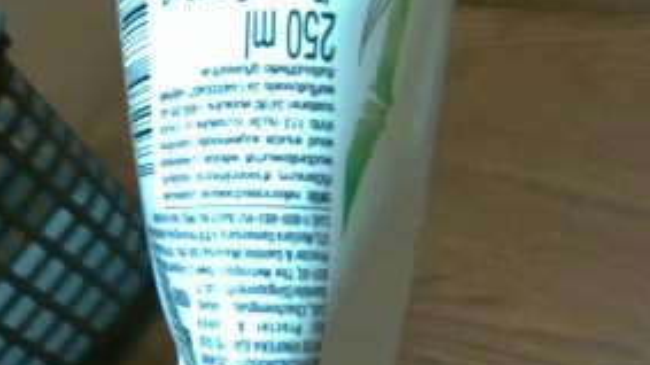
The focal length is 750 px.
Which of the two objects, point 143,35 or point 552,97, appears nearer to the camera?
point 143,35

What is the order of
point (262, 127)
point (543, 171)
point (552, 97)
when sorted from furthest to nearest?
1. point (552, 97)
2. point (543, 171)
3. point (262, 127)

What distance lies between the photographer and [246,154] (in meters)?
0.09

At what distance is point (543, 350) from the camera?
1.500 ft

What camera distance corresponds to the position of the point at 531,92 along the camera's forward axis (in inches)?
23.53

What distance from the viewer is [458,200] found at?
0.56 metres

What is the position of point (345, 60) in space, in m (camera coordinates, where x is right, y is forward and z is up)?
(0.002, 0.089, 0.014)

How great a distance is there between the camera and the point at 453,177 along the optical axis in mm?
584

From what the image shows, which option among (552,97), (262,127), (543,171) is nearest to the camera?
(262,127)

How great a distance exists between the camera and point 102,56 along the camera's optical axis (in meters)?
1.01

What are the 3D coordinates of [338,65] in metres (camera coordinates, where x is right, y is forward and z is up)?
(0.001, 0.089, 0.014)

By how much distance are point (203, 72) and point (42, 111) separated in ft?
1.58

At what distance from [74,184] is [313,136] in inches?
19.94

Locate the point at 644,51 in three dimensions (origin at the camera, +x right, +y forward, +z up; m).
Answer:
(0.231, 0.566, 0.095)

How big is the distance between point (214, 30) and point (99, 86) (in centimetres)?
98.8

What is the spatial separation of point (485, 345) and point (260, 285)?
1.368 ft

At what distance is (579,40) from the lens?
23.92 inches

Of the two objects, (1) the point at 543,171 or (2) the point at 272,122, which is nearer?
(2) the point at 272,122

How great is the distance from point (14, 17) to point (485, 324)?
28.06 inches

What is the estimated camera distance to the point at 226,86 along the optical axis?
8.7 cm

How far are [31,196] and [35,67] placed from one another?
0.47m

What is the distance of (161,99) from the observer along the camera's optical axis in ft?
0.30
